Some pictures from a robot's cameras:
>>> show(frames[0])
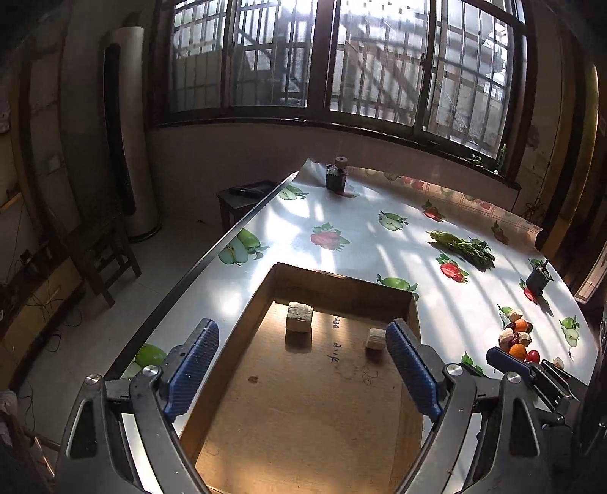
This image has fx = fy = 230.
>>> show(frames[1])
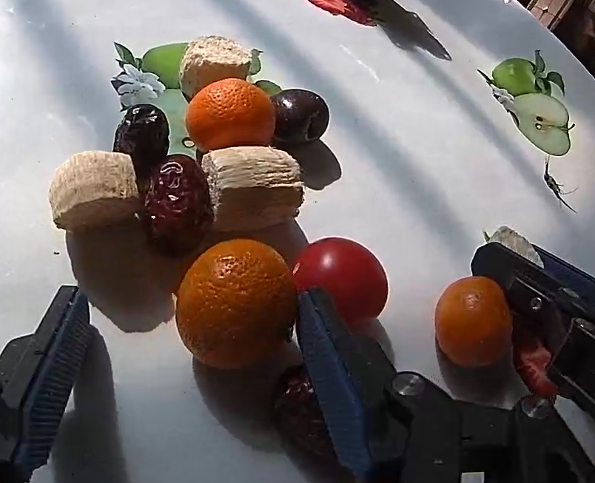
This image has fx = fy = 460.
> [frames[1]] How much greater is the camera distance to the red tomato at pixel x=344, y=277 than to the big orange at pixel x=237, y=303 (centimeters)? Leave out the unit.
2.8
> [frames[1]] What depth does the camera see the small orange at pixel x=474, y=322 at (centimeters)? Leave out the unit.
14.8
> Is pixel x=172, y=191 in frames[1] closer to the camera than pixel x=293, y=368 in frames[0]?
yes
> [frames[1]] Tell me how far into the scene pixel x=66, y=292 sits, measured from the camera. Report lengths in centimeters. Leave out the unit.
10.4
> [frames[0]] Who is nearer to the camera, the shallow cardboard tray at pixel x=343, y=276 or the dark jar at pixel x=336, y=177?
shallow cardboard tray
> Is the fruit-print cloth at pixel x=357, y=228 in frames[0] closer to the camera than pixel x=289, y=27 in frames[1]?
no
